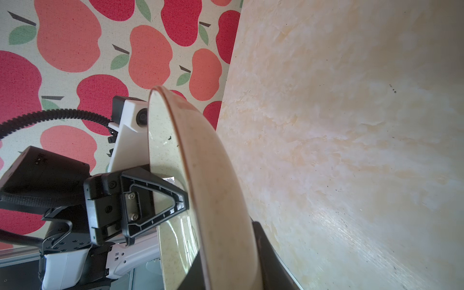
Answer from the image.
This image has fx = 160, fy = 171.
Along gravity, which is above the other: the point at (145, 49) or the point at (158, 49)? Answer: The point at (145, 49)
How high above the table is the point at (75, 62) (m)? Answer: 0.455 m
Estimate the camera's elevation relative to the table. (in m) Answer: 0.289 m
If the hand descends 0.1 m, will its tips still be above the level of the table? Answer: Yes
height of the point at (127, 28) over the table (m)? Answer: 0.336 m
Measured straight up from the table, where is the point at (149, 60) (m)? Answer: 0.268 m
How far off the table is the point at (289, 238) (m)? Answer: 0.000 m
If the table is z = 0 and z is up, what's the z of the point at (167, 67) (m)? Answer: 0.208 m
